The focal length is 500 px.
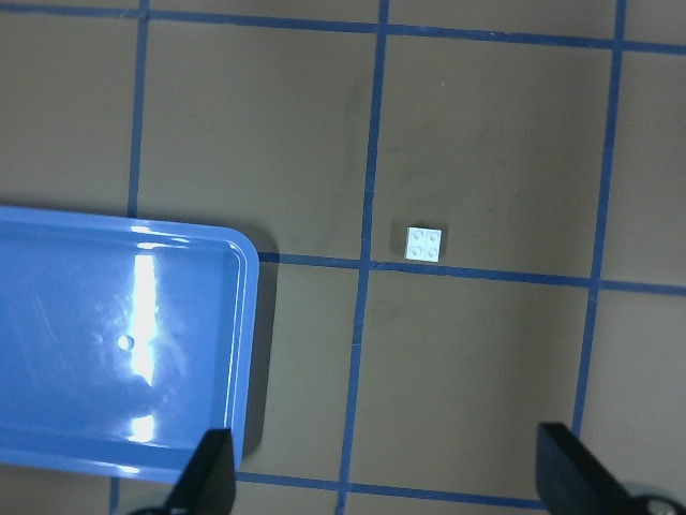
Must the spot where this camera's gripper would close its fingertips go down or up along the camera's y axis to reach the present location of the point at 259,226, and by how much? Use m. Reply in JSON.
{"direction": "up", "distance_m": 0.089}

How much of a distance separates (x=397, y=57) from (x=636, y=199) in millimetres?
282

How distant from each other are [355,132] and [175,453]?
384mm

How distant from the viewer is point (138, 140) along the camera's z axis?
1.686 ft

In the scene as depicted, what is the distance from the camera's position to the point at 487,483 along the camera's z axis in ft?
1.739

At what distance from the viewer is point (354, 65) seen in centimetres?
50.4

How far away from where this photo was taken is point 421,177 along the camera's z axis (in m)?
0.510

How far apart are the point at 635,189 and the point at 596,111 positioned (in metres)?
0.089

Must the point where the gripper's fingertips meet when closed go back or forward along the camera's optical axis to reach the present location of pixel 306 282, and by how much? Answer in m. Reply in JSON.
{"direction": "forward", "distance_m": 0.359}

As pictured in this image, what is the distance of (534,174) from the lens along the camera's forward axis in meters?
0.507

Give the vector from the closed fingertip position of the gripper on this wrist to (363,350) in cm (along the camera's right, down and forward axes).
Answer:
(0.8, 4.0, 36.3)

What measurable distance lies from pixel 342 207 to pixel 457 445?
0.915 feet

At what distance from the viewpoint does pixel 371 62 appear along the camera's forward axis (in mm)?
503

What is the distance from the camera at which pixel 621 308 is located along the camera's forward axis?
20.27 inches

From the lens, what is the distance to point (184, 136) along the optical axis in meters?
0.512

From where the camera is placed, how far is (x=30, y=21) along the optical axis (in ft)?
1.667

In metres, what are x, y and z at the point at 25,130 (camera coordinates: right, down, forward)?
(-0.333, -0.132, 0.516)

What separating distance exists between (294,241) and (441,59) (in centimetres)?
23.7

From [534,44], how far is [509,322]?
282 mm

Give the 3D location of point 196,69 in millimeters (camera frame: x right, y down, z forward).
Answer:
(-151, -192, 508)

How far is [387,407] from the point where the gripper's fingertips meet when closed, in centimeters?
38.1

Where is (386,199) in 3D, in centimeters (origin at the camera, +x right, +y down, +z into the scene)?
(4.2, -6.0, 51.2)
